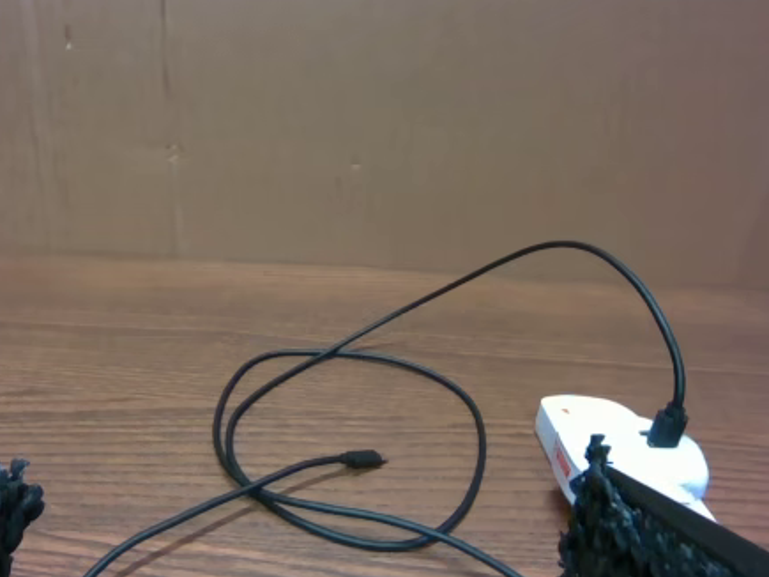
[request] Which way must you shift to be aligned with the white adapter at (575, 416): left or right?
[reply] right
[request] Give the straight-line distance between the small black connector at (669, 423) and the tool tip. I need it in centimetres. Leave out the unit.
[reply] 27.3
[request] What distance along the pointing axis separates the jaws from the white adapter at (575, 416) (centimetres)? Leave out the unit.
[reply] 21.8
